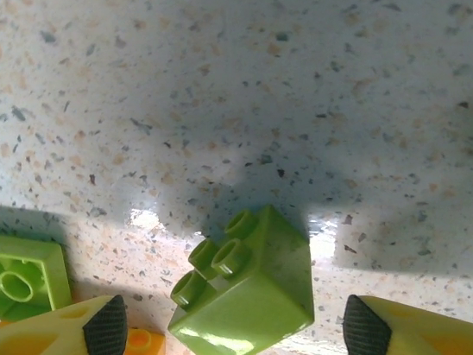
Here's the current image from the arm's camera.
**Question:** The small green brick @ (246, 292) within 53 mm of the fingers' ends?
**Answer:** Yes

